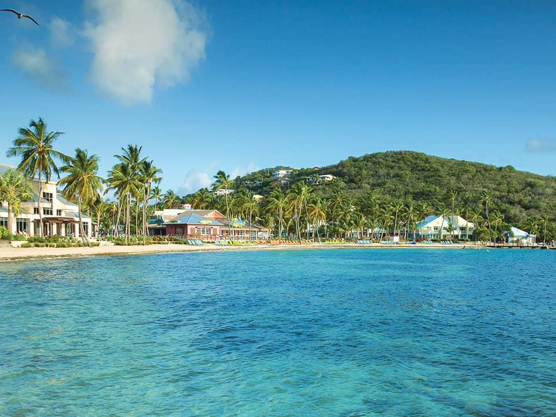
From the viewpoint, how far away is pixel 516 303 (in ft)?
61.3

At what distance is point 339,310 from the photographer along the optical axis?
17780mm

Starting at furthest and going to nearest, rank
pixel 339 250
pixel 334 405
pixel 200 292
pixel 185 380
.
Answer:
pixel 339 250 → pixel 200 292 → pixel 185 380 → pixel 334 405

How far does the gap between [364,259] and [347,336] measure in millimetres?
39244

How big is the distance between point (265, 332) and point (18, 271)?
22.7 metres

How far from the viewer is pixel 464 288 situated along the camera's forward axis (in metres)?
24.5

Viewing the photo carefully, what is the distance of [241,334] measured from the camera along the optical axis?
13.8 m

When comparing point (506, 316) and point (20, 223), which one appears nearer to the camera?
point (506, 316)

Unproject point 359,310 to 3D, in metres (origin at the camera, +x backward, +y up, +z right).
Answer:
(-17.79, -3.62, 2.95)

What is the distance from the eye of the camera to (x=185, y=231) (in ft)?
267

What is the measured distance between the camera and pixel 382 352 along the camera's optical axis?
37.6 ft

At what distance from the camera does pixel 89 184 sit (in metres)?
55.3

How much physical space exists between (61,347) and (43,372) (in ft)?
6.99

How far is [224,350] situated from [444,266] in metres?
33.2

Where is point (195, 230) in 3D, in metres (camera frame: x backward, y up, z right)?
(-81.48, -3.38, -12.21)

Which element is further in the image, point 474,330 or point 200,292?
point 200,292

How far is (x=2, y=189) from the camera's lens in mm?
50697

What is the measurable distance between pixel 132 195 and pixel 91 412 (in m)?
63.6

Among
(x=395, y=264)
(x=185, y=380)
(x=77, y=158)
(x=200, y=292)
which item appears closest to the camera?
(x=185, y=380)

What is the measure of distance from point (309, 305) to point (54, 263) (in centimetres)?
2599

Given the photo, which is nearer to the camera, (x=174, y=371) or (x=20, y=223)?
(x=174, y=371)

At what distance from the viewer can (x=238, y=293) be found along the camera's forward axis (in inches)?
899

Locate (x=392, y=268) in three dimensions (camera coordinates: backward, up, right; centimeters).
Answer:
(-3908, -473, 907)
